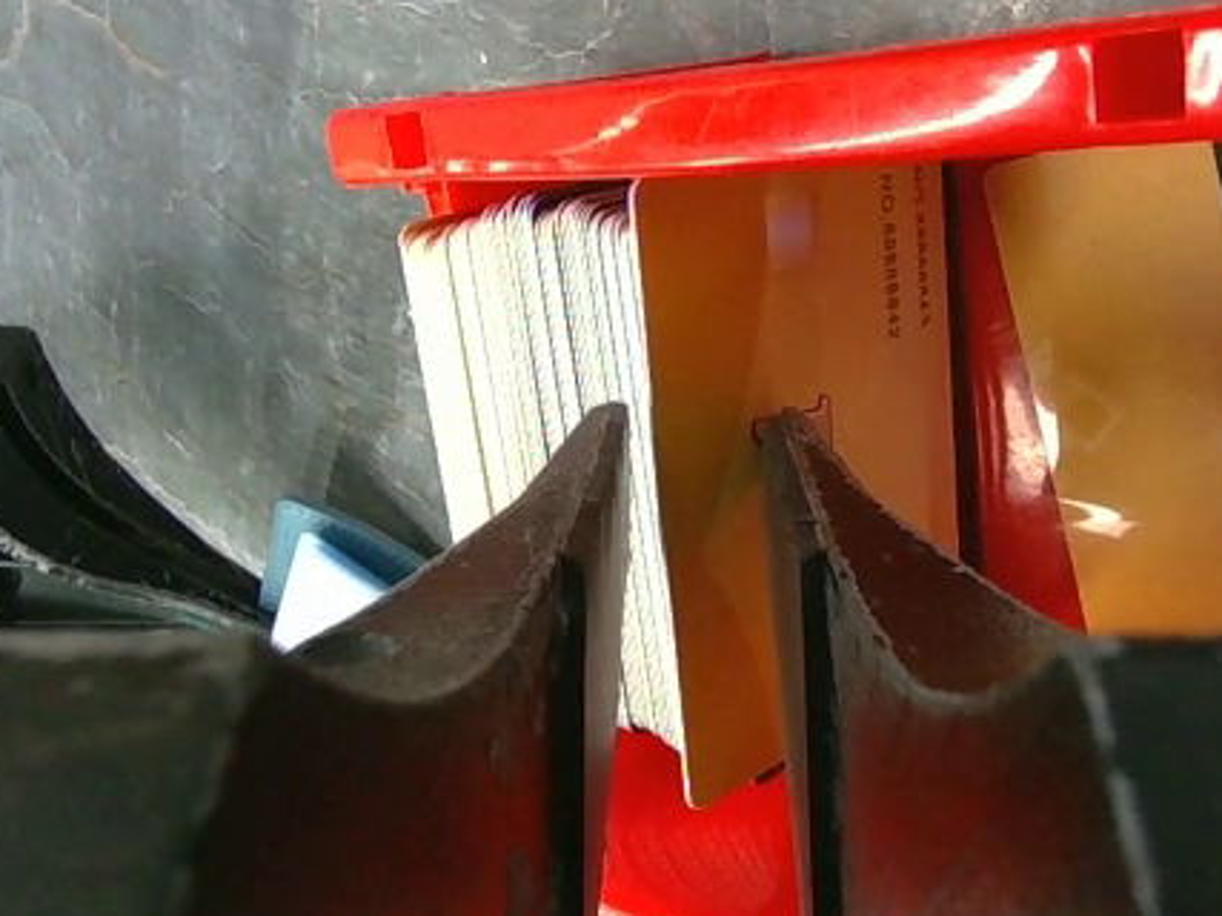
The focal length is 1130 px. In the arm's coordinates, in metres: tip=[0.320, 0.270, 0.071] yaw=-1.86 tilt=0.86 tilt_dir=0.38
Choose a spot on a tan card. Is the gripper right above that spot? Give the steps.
Tan card: pixel (842, 350)
Going straight down, the gripper lands at: (893, 326)
Offset right in the picture ~ 0.013 m, after correcting for the viewing angle (in raw pixels, the point is left of the landing spot)
Offset up in the picture ~ 0.009 m, after correcting for the viewing angle (in raw pixels, the point is below the landing spot)
Picture right, in the arm's axes = (cos(yaw), sin(yaw)) = (cos(-1.86), sin(-1.86)) = (-0.285, -0.958)
Picture up, in the arm's axes = (-sin(yaw), cos(yaw)) = (0.958, -0.285)
Move = offset right * picture right + offset up * picture up = 0.013 * (-0.285, -0.958) + 0.009 * (0.958, -0.285) = (0.005, -0.015) m
Target = tip + move = (0.320, 0.270) + (0.005, -0.015) = (0.325, 0.255) m
Distance to move = sqrt(0.005**2 + (-0.015)**2) = 0.016 m
Lined up (within 0.02 m)? 0.016 < 0.02, so yes
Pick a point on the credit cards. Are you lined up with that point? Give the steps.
Credit cards: pixel (513, 376)
Going straight down, the gripper lands at: (893, 326)
Offset right in the picture ~ -0.024 m
Offset up in the picture ~ 0.006 m, after correcting for the viewing angle (in raw pixels, the point is below the landing spot)
Picture right, in the arm's axes = (cos(yaw), sin(yaw)) = (cos(-1.86), sin(-1.86)) = (-0.285, -0.958)
Picture up, in the arm's axes = (-sin(yaw), cos(yaw)) = (0.958, -0.285)
Move = offset right * picture right + offset up * picture up = -0.024 * (-0.285, -0.958) + 0.006 * (0.958, -0.285) = (0.013, 0.021) m
Target = tip + move = (0.320, 0.270) + (0.013, 0.021) = (0.333, 0.291) m
Distance to move = sqrt(0.013**2 + 0.021**2) = 0.025 m
Lined up (within 0.02 m)? 0.025 >= 0.02, so no
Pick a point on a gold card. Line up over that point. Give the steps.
Gold card: pixel (1200, 376)
Going straight down, the gripper lands at: (893, 326)
Offset right in the picture ~ 0.054 m
Offset up in the picture ~ 0.005 m, after correcting for the viewing angle (in raw pixels, the point is below the landing spot)
Picture right, in the arm's axes = (cos(yaw), sin(yaw)) = (cos(-1.86), sin(-1.86)) = (-0.285, -0.958)
Picture up, in the arm's axes = (-sin(yaw), cos(yaw)) = (0.958, -0.285)
Move = offset right * picture right + offset up * picture up = 0.054 * (-0.285, -0.958) + 0.005 * (0.958, -0.285) = (-0.011, -0.053) m
Target = tip + move = (0.320, 0.270) + (-0.011, -0.053) = (0.309, 0.217) m
Distance to move = sqrt((-0.011)**2 + (-0.053)**2) = 0.054 m
Lined up before the move (within 0.02 m)? 0.054 >= 0.02, so no
